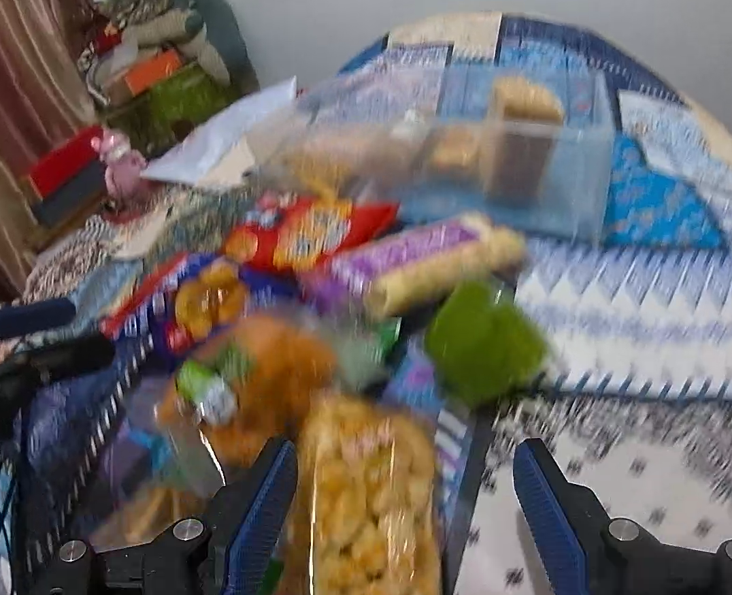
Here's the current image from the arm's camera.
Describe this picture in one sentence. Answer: A black and blue gripper is held open over several snack packets and a green object on patterned fabric, with a clear plastic container behind them.
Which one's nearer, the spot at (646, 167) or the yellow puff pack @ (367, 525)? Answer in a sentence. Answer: When the spot at (646, 167) and the yellow puff pack @ (367, 525) are compared by distance to the camera, the closer is the yellow puff pack @ (367, 525).
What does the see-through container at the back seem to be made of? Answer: Clear plastic
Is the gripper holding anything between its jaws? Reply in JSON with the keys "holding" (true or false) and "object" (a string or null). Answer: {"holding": false, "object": null}
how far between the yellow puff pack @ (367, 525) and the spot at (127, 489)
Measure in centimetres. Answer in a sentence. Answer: The real-world distance between the yellow puff pack @ (367, 525) and the spot at (127, 489) is approximately 14.5 centimetres.
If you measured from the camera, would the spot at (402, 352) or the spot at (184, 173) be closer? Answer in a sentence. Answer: Of the spot at (402, 352) and the spot at (184, 173), the lower depth value goes to the spot at (402, 352).
